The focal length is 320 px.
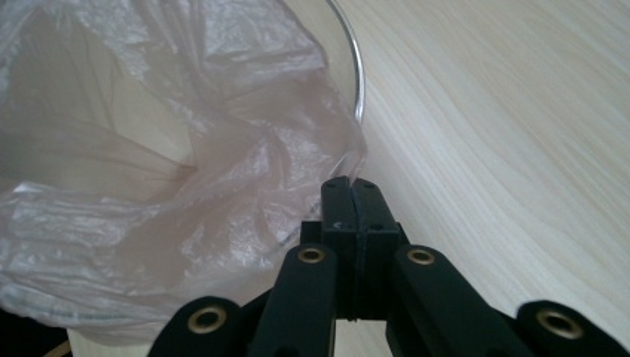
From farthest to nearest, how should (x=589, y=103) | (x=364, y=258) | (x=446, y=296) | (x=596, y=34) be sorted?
(x=596, y=34)
(x=589, y=103)
(x=364, y=258)
(x=446, y=296)

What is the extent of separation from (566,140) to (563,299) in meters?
0.133

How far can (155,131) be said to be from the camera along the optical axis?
299 mm

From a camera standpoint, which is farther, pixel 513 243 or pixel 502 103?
pixel 502 103

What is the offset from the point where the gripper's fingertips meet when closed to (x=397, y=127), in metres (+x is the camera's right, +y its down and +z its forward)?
(0.065, -0.052, 0.176)

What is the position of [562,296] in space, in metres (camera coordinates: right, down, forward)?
(0.181, 0.087, 0.234)

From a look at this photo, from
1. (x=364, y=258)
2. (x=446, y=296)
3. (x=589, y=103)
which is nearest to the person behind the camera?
(x=446, y=296)

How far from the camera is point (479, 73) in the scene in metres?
0.303

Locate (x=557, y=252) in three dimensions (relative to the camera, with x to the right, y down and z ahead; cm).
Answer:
(18.6, 5.6, 24.5)

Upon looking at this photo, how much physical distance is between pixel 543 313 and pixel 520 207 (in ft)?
0.789

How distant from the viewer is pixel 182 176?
280 millimetres

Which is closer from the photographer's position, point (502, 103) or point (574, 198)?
point (574, 198)

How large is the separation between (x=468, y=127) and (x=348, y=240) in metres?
0.250

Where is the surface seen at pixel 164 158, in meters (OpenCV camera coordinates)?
(-0.134, -0.018, 0.288)

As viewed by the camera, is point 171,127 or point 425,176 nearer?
point 425,176

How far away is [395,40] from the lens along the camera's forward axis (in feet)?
1.052

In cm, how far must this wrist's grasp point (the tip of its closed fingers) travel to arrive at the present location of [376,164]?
17.2

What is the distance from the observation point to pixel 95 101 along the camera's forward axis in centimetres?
31.0

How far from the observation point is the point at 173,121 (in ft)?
0.988

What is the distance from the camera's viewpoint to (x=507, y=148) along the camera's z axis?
276 millimetres

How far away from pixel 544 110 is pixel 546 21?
0.105 m

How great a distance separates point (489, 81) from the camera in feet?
0.983

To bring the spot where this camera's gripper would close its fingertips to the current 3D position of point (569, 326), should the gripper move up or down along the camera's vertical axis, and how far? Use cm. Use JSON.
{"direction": "down", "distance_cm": 1.7}

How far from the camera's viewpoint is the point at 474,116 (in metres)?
0.288

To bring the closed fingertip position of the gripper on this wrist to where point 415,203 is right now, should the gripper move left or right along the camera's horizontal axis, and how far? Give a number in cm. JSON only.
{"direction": "right", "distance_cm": 7.4}

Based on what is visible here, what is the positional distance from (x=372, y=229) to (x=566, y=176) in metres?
0.270

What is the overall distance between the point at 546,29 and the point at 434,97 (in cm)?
14.1
